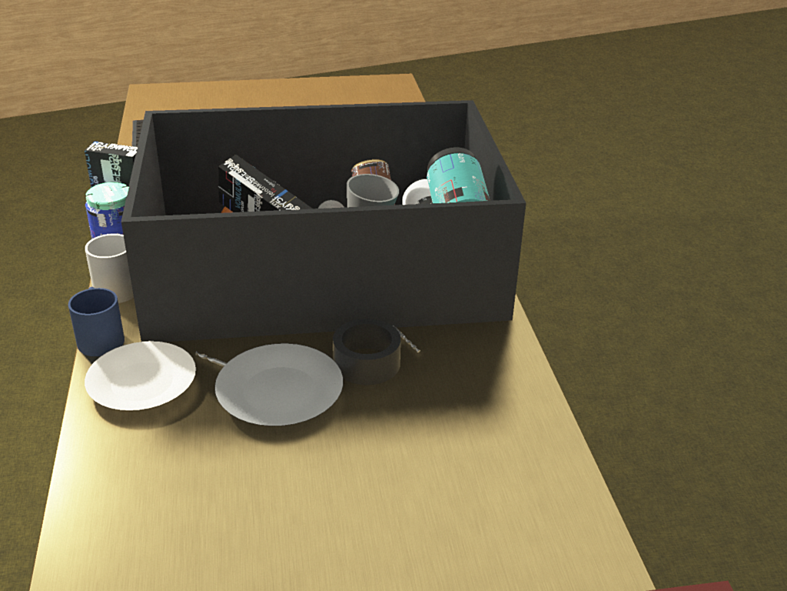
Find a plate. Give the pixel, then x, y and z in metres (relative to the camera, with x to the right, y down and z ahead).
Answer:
[279,384], at (-0.170, 0.132, 1.375)

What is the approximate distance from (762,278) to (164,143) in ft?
7.731

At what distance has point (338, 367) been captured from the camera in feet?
4.554

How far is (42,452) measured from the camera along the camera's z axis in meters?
2.485

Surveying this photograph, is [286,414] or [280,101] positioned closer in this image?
[286,414]

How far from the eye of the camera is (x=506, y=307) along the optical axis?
151.2 cm

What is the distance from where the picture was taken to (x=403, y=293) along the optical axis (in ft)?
4.818

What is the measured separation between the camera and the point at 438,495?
1.204 meters

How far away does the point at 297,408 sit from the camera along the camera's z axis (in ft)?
4.370

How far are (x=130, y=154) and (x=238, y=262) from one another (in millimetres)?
365

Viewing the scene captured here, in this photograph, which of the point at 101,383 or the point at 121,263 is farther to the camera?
the point at 121,263

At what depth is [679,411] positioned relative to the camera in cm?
267.6

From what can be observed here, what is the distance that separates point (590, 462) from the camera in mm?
1259

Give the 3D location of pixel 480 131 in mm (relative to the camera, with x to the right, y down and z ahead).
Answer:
(154, -288, 1626)

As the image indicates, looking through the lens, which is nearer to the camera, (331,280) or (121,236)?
(331,280)

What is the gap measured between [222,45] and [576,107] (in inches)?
68.97

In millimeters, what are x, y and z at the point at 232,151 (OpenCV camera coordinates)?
(-298, -266, 1712)

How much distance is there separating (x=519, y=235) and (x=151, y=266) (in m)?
0.562
